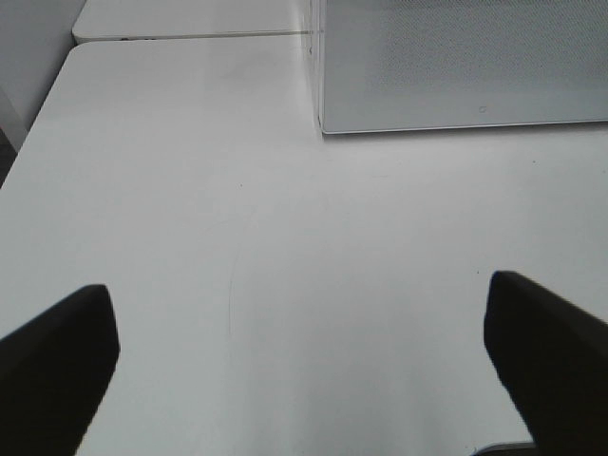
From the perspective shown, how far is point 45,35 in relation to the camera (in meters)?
0.661

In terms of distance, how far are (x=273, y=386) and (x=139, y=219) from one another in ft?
0.728

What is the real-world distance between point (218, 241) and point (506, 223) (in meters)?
0.281

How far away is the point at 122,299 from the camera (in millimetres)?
412

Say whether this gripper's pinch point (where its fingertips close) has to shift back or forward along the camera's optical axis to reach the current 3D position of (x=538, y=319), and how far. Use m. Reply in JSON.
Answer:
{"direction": "back", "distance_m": 0.022}

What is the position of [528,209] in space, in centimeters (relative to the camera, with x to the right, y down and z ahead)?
(22.5, 0.2, 47.0)

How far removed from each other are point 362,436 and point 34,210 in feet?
1.273

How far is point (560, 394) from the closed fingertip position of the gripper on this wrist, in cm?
5.8

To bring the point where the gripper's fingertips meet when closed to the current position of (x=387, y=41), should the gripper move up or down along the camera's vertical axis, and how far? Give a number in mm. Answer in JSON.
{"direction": "up", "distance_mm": 192}

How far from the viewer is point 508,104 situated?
523mm

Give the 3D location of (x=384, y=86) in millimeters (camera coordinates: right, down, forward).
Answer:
(86, -127, 495)

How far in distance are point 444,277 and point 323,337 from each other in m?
0.123

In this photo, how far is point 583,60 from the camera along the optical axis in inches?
19.19

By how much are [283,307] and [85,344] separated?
305 mm

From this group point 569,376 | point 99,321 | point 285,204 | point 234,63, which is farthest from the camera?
point 234,63

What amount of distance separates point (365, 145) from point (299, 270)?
0.188 meters

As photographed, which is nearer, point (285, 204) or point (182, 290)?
point (182, 290)

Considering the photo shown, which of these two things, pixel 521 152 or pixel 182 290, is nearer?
pixel 182 290

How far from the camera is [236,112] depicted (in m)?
0.592

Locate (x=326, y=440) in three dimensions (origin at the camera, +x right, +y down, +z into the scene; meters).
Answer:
(0.017, 0.164, 0.332)

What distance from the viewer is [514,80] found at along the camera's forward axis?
500 millimetres

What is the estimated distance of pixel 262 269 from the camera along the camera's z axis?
431 mm

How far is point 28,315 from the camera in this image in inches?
15.88

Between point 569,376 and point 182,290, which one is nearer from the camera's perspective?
point 569,376

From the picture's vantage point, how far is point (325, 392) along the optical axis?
35.4 cm

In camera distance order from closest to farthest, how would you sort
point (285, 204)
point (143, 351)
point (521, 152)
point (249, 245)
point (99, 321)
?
point (99, 321), point (143, 351), point (249, 245), point (285, 204), point (521, 152)

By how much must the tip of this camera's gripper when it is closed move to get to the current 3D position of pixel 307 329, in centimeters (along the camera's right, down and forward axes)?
(0.4, 6.9, 26.9)
